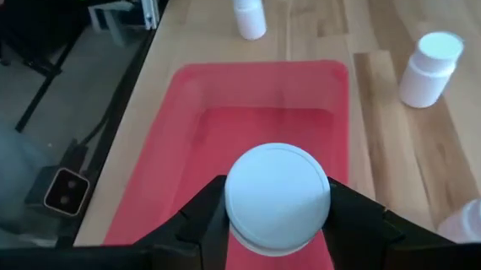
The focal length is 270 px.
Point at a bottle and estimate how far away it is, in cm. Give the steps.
Position in the image: (250, 17)
Edge pixels: (235, 15), (263, 10)
Size in the image = sqrt((263 - 235)**2 + (15 - 10)**2) = 28 px
Actual size ~ 3.9 cm
Depth = focal length * actual size / size in the image = 270 * 3.9 / 28 = 37.6 cm
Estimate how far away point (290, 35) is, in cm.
40.6
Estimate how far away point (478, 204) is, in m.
0.177
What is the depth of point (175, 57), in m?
0.436
